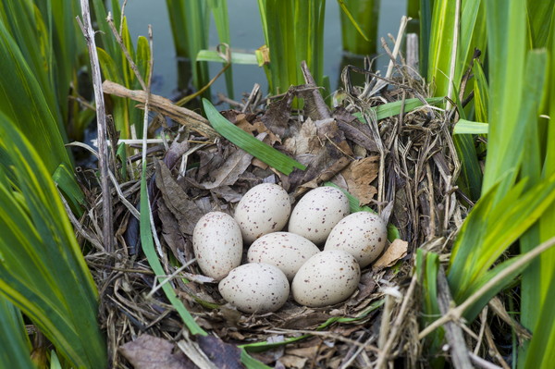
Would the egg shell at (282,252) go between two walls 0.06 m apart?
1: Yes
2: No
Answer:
1
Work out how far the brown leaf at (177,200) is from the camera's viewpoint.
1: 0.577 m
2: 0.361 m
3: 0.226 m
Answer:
1
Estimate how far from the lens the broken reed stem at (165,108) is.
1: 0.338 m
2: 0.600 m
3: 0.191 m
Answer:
2
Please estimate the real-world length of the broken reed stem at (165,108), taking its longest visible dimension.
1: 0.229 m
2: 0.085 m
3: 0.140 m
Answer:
2
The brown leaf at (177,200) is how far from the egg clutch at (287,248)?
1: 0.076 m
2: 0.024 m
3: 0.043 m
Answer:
1
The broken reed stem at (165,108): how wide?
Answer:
0.010 m.
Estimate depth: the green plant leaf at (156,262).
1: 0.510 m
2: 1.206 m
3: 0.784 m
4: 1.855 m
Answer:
1
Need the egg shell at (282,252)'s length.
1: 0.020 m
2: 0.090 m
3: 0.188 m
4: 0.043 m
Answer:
4
